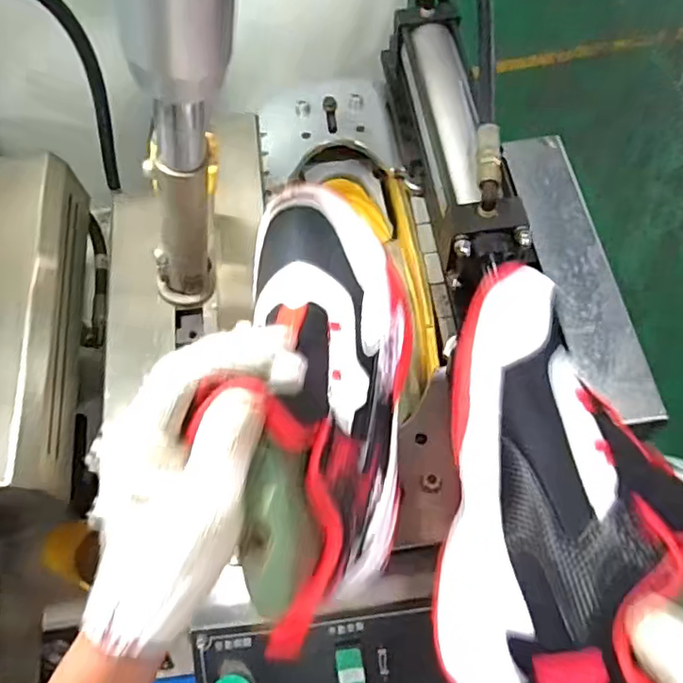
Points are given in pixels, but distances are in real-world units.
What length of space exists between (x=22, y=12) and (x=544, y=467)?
2.594 ft

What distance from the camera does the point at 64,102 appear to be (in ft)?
2.69

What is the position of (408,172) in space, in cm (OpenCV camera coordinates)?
(7.6, -19.1, 67.3)

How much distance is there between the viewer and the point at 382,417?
38.1 cm

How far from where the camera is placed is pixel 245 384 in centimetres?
27.9

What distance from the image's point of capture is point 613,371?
0.58m

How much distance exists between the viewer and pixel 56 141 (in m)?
0.84

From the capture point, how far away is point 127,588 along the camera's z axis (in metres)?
0.29

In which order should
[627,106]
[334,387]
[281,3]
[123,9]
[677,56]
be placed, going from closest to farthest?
[123,9]
[334,387]
[281,3]
[627,106]
[677,56]

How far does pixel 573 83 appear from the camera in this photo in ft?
6.01

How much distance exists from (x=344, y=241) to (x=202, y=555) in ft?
0.70

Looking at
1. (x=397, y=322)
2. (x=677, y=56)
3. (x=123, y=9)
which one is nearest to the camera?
(x=123, y=9)

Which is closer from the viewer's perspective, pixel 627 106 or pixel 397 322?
pixel 397 322

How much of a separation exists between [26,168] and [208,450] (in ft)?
1.61

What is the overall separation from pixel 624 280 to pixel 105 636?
73.79 inches

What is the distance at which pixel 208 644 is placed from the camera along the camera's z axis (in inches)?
22.74

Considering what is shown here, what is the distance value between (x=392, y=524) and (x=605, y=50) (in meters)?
2.36

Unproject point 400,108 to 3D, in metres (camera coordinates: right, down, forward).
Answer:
(0.069, -0.272, 0.695)

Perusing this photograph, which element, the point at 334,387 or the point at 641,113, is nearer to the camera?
the point at 334,387

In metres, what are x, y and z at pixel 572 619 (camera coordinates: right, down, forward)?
(0.121, 0.146, 0.314)

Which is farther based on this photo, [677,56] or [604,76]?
[677,56]

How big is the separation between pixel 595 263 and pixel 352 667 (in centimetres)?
47.2

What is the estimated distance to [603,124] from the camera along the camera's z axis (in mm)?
1823
